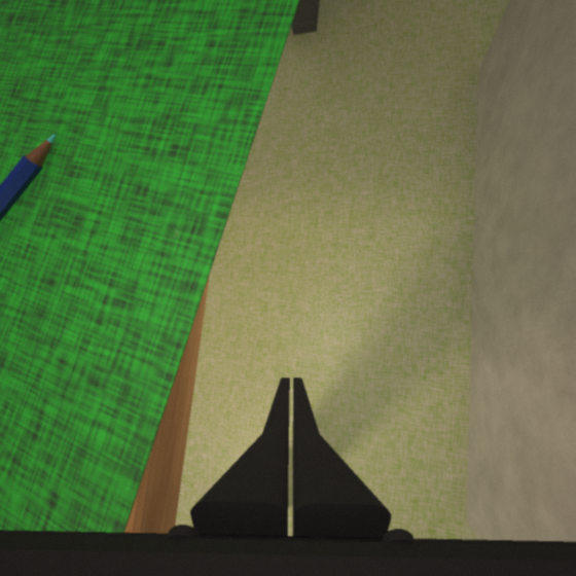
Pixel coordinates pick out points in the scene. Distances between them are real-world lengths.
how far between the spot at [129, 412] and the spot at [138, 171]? About 10.4 cm apart.
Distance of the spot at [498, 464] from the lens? Maybe 56.0 cm.
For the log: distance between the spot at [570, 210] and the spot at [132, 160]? About 54.4 cm apart.
